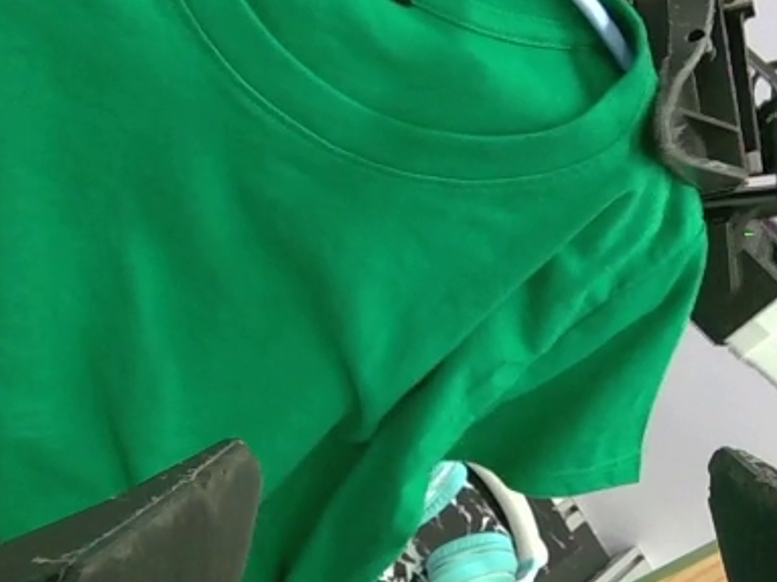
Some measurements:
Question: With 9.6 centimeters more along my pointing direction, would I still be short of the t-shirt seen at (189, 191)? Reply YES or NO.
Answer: YES

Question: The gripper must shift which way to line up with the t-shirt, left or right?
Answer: left

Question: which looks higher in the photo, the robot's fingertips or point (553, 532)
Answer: the robot's fingertips

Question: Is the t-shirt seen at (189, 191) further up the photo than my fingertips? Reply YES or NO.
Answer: YES

